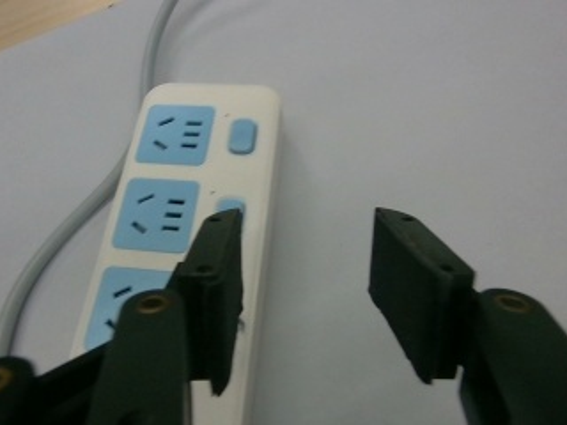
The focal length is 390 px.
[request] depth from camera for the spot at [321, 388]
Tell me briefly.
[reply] The depth of the spot at [321, 388] is 163 mm.
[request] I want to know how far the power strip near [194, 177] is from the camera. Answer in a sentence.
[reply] The power strip near [194, 177] is at a depth of 174 mm.
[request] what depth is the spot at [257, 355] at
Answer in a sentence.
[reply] The z-distance from the camera to the spot at [257, 355] is 168 mm.
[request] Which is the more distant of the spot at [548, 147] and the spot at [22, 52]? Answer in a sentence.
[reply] Of the spot at [548, 147] and the spot at [22, 52], the one farther from the camera is the spot at [22, 52].
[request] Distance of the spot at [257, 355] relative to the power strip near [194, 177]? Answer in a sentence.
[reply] From the power strip near [194, 177] to the spot at [257, 355] it is 84 mm.
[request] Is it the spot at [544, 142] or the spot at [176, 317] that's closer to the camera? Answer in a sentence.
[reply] Comparing the spot at [544, 142] with the spot at [176, 317], the nearer to the camera is the spot at [176, 317].
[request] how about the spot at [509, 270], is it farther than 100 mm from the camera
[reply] yes
